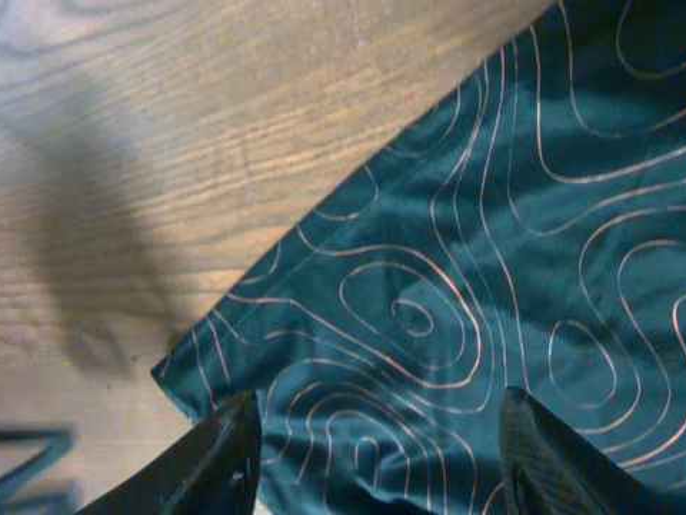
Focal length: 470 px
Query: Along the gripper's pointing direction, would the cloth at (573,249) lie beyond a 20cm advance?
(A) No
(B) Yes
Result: (A)
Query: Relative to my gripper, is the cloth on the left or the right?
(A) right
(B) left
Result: (A)
